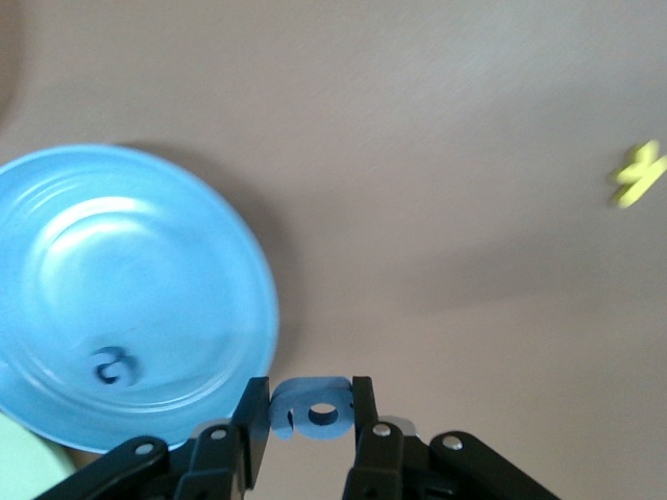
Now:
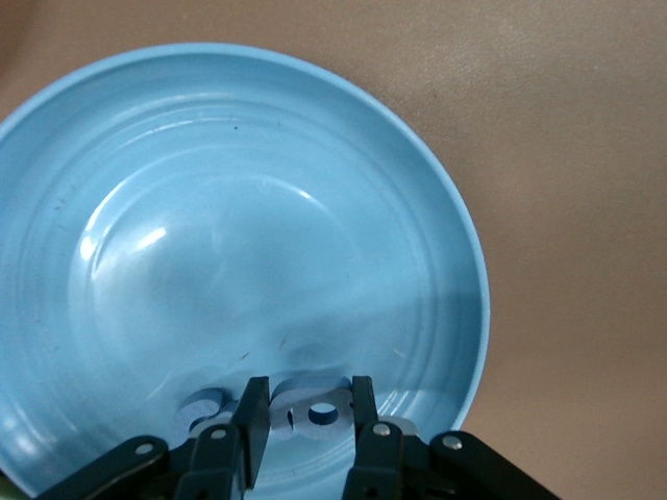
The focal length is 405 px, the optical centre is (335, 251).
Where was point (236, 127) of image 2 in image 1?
[132, 188]
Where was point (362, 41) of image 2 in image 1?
[218, 140]
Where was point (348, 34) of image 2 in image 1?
[209, 135]
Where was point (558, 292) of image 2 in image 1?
[345, 310]
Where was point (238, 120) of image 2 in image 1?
[133, 184]
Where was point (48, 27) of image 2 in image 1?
[21, 113]
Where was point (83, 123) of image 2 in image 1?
[36, 178]
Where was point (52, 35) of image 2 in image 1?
[23, 118]
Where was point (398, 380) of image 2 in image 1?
[230, 355]
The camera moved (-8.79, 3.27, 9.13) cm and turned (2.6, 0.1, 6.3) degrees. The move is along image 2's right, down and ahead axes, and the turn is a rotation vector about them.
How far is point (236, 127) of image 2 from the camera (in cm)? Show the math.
Same point in image 1: (132, 188)
Lens distortion: small
Without the rotation = (132, 188) rotated by (-2.6, -0.1, -6.3) degrees = (127, 229)
Disparity in x = 127 - 236 = -109 px
Pixels from centre = 127 - 335 = -208 px
Depth = (focal length * move right - pixels from centre * move ahead) / disparity = (405 * (-8.79) - (-208) * 9.13) / (-109) = (-3559.95 - (-1899.04)) / (-109) = -1660.91 / (-109) = 15.2 cm
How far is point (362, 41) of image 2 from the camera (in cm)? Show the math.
Same point in image 1: (218, 140)
Lens distortion: small
Without the rotation = (218, 140) rotated by (-2.6, -0.1, -6.3) degrees = (208, 173)
Disparity in x = 208 - 362 = -154 px
Pixels from centre = 208 - 335 = -127 px
Depth = (focal length * move right - pixels from centre * move ahead) / disparity = (405 * (-8.79) - (-127) * 9.13) / (-154) = (-3559.95 - (-1159.51)) / (-154) = -2400.44 / (-154) = 15.6 cm
